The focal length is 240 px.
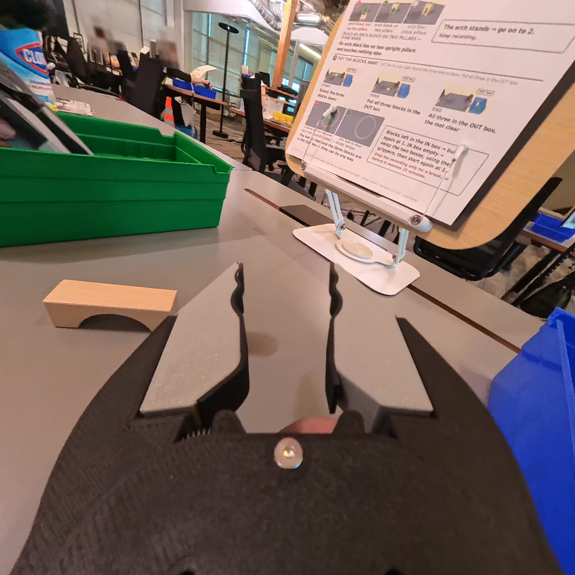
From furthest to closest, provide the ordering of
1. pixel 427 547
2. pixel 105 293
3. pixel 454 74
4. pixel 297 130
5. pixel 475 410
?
pixel 297 130 → pixel 454 74 → pixel 105 293 → pixel 475 410 → pixel 427 547

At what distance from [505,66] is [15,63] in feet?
2.77

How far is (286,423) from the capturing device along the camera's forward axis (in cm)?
18.8

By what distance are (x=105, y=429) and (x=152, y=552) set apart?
3.0cm

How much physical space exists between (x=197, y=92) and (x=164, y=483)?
5058mm

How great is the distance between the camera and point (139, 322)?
0.743ft

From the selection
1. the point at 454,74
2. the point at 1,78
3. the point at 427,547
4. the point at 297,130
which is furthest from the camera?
the point at 297,130

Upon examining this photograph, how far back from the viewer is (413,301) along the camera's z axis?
1.266ft

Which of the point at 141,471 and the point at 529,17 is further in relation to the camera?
the point at 529,17

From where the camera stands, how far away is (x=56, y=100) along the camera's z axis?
90.0cm

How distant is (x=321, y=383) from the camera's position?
0.22m

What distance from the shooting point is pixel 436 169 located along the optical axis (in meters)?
0.28

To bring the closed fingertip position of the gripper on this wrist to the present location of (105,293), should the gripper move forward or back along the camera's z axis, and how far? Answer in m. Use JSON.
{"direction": "forward", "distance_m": 0.054}

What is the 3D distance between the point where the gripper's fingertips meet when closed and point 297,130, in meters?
0.34

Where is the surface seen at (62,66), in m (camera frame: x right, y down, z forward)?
(-1.207, -1.184, 1.292)

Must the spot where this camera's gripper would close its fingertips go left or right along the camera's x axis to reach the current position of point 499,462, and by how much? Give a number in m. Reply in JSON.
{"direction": "right", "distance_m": 0.046}

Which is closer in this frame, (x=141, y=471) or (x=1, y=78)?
(x=141, y=471)

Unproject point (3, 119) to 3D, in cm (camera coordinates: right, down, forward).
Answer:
(-26.6, -15.7, 22.6)

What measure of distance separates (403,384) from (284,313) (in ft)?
0.73

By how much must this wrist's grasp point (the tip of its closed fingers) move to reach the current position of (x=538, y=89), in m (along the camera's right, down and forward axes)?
(0.243, -0.177, 0.080)

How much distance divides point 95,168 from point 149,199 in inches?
2.51

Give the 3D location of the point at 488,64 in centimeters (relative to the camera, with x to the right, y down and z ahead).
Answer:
(21.1, -23.4, 25.3)

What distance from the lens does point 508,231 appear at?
4.612ft

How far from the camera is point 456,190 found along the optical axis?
0.896 ft

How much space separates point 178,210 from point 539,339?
0.45 m

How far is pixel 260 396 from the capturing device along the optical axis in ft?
0.65
